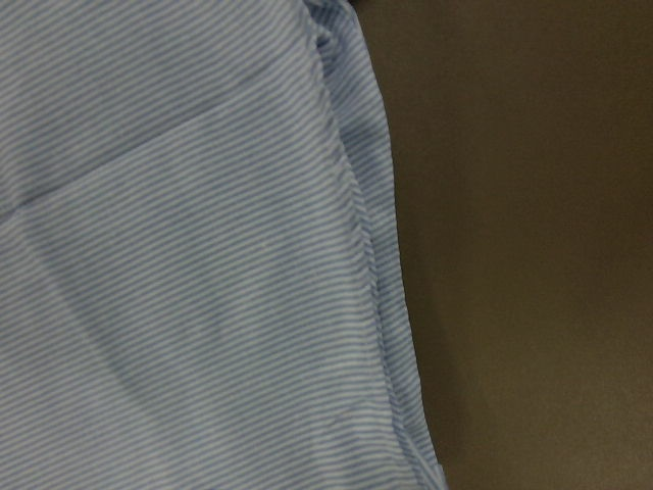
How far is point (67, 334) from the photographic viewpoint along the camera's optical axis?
0.171m

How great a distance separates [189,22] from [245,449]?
0.152m

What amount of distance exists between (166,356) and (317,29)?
127 mm

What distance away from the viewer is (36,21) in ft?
0.545

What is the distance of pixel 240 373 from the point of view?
17.1 cm

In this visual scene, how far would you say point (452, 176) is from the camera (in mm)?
166

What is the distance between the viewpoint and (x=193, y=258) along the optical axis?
168mm

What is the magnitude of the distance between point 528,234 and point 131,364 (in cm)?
15.0

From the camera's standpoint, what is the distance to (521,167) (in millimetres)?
165

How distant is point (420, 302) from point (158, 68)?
124 mm

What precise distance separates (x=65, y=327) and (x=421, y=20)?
6.55 inches

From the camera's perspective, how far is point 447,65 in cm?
16.3

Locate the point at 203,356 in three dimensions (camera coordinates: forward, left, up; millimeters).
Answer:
(171, 45, -41)

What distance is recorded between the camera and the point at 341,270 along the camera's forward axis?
0.539 feet

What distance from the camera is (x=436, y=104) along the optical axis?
0.164 meters

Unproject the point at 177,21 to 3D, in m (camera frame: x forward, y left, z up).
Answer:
(0.163, 0.052, 0.077)

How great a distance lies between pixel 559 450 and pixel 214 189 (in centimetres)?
15.8

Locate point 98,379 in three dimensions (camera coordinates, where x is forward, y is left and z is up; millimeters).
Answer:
(172, 84, -50)
